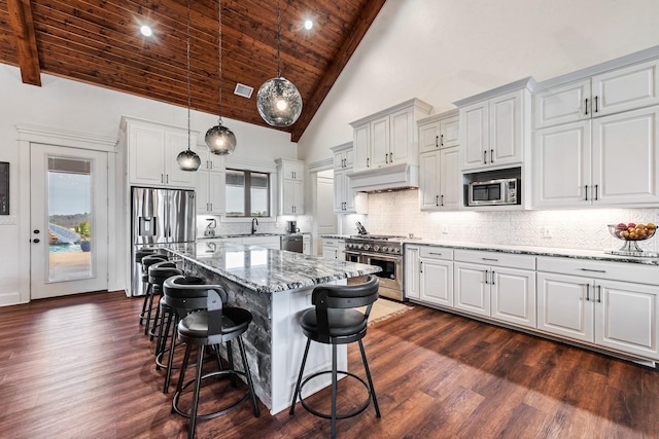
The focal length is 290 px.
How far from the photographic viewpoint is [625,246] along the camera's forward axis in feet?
8.94

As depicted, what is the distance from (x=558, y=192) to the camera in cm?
311

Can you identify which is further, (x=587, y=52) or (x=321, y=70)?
(x=321, y=70)

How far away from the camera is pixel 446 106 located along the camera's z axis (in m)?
4.50

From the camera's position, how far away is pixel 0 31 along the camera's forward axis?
3.95 meters

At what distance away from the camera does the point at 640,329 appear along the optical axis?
2412mm

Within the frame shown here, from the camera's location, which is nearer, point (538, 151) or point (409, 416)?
point (409, 416)

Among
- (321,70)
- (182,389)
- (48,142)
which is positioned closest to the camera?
(182,389)

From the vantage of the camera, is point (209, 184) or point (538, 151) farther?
point (209, 184)

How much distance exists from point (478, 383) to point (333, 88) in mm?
6079

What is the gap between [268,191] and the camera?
23.3ft

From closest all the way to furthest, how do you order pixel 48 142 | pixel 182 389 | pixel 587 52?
pixel 182 389 → pixel 587 52 → pixel 48 142

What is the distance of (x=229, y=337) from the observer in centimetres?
172

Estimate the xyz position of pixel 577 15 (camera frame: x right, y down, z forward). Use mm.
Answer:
(2805, -2309, 3291)

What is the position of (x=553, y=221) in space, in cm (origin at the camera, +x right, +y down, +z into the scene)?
(261, 2, 338)

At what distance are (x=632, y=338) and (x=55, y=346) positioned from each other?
17.3 feet

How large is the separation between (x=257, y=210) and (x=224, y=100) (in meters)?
2.46

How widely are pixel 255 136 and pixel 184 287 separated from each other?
18.9 ft

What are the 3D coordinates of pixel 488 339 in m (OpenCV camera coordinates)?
(1.65, 1.25, 3.02)

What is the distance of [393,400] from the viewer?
2.03m

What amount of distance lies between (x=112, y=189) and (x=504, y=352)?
6155mm

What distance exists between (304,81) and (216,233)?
377 cm

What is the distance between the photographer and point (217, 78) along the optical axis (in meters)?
5.53
